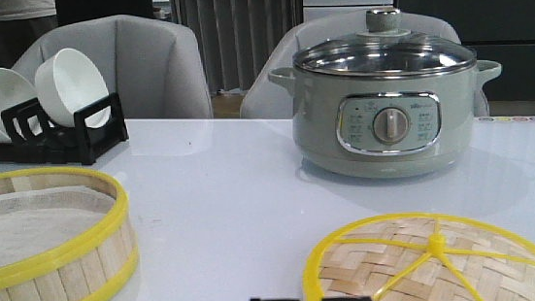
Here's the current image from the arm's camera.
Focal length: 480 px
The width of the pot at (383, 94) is 25 cm.
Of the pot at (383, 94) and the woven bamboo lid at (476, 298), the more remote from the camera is the pot.
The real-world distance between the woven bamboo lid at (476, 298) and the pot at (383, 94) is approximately 27 cm.
